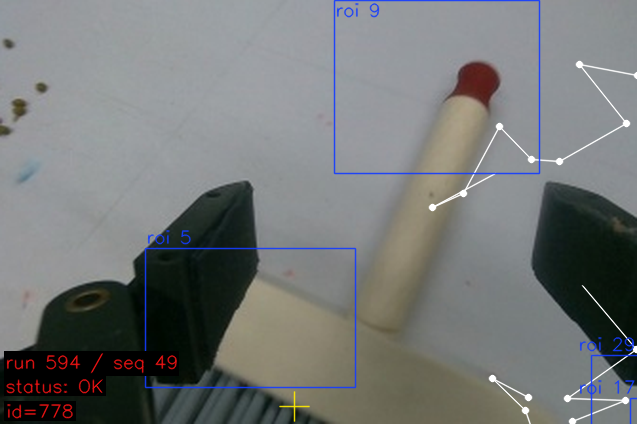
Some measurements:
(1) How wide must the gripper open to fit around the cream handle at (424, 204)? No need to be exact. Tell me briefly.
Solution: To fit around the cream handle at (424, 204), the fingers should spread 0.02 m.
